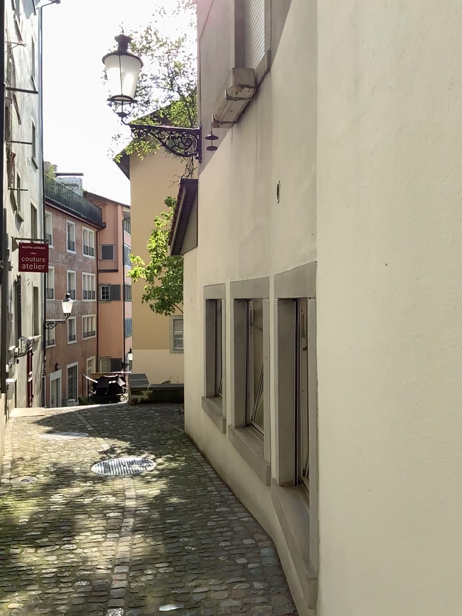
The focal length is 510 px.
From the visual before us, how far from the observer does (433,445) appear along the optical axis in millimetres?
1017

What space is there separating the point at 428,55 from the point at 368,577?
4.42 ft

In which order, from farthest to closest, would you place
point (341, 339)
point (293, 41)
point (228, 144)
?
point (228, 144), point (293, 41), point (341, 339)

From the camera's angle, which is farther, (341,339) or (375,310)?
(341,339)

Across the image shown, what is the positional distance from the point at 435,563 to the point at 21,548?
3177 millimetres

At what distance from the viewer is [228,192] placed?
4723 millimetres

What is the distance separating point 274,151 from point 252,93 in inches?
32.8

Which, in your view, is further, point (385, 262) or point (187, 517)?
point (187, 517)

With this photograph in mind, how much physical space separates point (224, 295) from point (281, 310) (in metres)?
1.67

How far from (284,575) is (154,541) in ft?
3.30

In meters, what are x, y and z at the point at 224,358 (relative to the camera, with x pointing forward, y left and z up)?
(4.93, 0.08, -0.50)

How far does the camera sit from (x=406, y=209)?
1167 millimetres

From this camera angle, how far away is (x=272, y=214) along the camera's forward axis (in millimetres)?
3326

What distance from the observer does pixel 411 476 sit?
1.14 meters

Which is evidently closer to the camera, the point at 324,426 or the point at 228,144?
the point at 324,426

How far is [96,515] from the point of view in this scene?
13.3 ft

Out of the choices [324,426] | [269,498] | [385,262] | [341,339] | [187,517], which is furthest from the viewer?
[187,517]

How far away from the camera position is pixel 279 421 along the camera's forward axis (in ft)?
10.8

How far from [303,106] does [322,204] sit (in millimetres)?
660

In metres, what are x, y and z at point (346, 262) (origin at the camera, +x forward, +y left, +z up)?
(1.68, -0.38, 0.14)

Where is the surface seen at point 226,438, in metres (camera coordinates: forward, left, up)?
(4.81, 0.05, -1.23)

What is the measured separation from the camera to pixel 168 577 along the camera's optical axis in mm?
2977

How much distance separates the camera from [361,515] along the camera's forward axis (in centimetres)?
152
